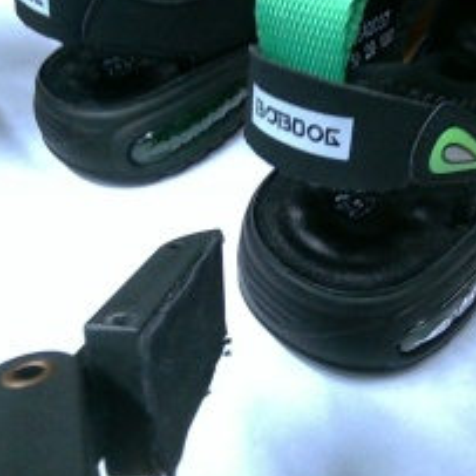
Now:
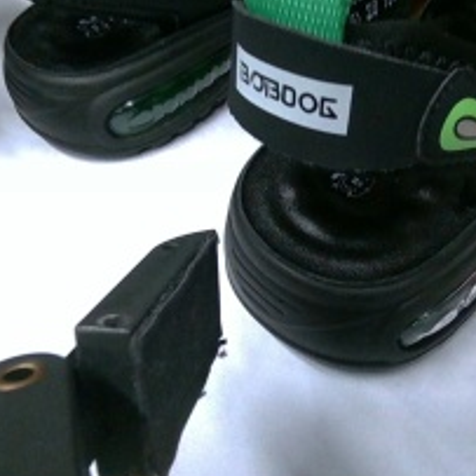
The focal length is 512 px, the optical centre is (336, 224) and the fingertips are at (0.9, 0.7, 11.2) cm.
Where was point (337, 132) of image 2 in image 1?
[340, 158]
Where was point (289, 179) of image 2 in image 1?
[297, 201]
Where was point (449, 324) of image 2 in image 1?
[443, 332]
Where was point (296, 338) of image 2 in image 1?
[302, 345]
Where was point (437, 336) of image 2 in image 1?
[433, 343]
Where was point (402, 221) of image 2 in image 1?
[399, 238]
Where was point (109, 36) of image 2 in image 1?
[130, 74]
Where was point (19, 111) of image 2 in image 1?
[47, 142]
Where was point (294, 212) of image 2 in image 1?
[301, 230]
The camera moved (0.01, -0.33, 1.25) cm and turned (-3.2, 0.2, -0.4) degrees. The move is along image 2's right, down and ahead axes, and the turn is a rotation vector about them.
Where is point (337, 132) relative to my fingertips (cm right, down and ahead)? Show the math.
Match in image 1: (340, 158)
Lens distortion: small
Corrected for the turn = (340, 158) rotated by (3.2, -0.2, 0.4) degrees = (339, 129)
Shift in y = 129 - 132 = -3 px, too small to triangulate
Depth by eye ≈ 9.0 cm
Right of the camera = (x - centre x) × depth / focal length = (337 - 336) × 9.0 / 512 = 0.0 cm
Down from the camera = (y - centre y) × depth / focal length = (132 - 224) × 9.0 / 512 = -1.6 cm
Offset = (right, down, depth) - fingertips = (0.0, -1.6, 9.0) - (0.9, 0.7, 11.2) = (-0.9, -2.3, -2.2) cm
Between the fingers? no
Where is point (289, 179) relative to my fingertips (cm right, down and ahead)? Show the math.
Match in image 1: (297, 201)
Lens distortion: small
Corrected for the turn = (297, 201) rotated by (3.2, -0.2, 0.4) degrees = (295, 172)
Shift in y = 172 - 179 = -7 px, too small to triangulate
Depth by eye ≈ 11.7 cm
Right of the camera = (x - centre x) × depth / focal length = (289 - 336) × 11.7 / 512 = -1.1 cm
Down from the camera = (y - centre y) × depth / focal length = (179 - 224) × 11.7 / 512 = -1.0 cm
Offset = (right, down, depth) - fingertips = (-1.1, -1.0, 11.7) - (0.9, 0.7, 11.2) = (-2.0, -1.7, 0.5) cm
Between the fingers? maybe
